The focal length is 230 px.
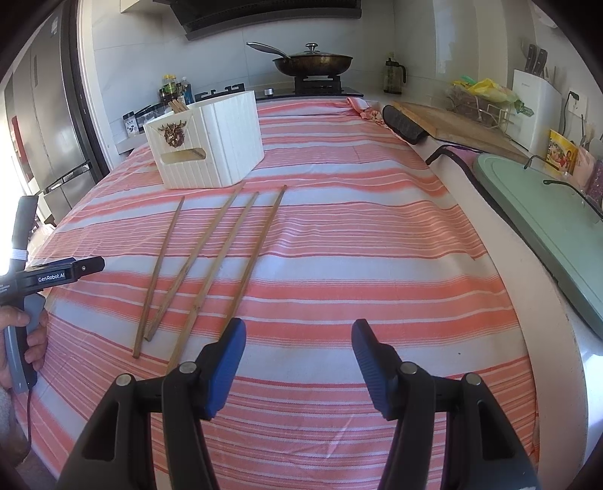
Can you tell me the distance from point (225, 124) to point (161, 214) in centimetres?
14.9

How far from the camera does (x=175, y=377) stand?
0.218 feet

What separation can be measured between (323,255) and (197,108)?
0.234m

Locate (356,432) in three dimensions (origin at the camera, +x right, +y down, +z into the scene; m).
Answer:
(0.034, 0.098, 0.102)

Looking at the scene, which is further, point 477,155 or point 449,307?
point 477,155

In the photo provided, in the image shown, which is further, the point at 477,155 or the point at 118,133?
the point at 118,133

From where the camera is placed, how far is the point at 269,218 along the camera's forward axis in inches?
9.47

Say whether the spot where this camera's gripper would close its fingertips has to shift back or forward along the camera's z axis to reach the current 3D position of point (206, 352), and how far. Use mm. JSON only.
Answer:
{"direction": "back", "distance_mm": 46}

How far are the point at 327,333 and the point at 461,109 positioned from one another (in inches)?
29.89

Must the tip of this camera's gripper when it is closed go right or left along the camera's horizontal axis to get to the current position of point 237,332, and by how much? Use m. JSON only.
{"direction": "left", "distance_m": 0.029}

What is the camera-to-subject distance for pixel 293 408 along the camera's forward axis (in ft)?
0.382

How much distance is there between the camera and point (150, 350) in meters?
0.144

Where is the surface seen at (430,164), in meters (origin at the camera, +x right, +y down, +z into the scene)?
(0.198, -0.143, 0.283)

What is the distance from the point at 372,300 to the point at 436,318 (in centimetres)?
5.2

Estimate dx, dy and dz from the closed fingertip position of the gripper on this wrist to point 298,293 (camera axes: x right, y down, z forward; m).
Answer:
(-0.001, -0.011, 0.046)

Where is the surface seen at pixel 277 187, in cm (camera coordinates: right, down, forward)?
(-2.6, -9.3, 28.7)

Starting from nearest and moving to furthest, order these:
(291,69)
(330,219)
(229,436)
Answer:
(229,436)
(330,219)
(291,69)

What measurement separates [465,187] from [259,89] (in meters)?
1.212

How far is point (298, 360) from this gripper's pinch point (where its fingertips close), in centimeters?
2.9

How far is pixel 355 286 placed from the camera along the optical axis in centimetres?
17.4

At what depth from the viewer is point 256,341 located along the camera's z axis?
0.150 metres

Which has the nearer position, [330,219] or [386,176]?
[330,219]

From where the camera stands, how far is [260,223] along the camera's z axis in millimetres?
240

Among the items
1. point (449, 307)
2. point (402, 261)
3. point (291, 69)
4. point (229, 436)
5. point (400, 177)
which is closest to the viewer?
point (229, 436)

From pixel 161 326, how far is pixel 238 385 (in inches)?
3.30

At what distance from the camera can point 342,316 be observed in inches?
6.25

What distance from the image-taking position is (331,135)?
0.435m
